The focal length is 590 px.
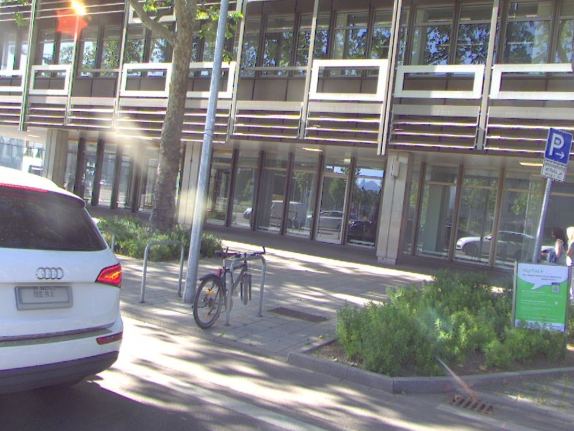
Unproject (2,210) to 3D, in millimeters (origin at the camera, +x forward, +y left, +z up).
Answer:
(3728, 1849, 34)

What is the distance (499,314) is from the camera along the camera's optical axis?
1029 cm

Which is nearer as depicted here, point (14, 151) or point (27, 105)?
point (27, 105)

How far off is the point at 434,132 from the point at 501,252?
326 inches

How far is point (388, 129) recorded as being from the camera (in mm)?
15892

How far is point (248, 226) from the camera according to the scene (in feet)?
75.5

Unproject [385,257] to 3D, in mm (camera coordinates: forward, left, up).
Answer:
(17356, -2875, -1174)

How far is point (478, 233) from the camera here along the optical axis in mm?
22331

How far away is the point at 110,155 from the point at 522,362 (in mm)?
22414

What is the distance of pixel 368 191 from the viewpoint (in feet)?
102

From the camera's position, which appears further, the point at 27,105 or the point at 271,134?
the point at 27,105

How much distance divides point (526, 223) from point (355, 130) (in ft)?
29.2

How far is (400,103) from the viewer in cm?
1690

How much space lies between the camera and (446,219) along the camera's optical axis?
21004 mm

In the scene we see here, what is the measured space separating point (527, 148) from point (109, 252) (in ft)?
44.1

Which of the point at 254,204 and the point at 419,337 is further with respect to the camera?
the point at 254,204

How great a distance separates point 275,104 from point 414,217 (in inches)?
237

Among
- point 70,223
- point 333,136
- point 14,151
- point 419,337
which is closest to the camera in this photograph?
point 70,223

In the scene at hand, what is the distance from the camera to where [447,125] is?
49.6 feet

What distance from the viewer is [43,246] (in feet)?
11.6

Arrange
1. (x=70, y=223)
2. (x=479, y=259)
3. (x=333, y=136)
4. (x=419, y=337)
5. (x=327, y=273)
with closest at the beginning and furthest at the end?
(x=70, y=223), (x=419, y=337), (x=327, y=273), (x=333, y=136), (x=479, y=259)

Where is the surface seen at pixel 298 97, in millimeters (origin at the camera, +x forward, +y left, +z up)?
(18419, -354, 3580)

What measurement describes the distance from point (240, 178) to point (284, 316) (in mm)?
15128
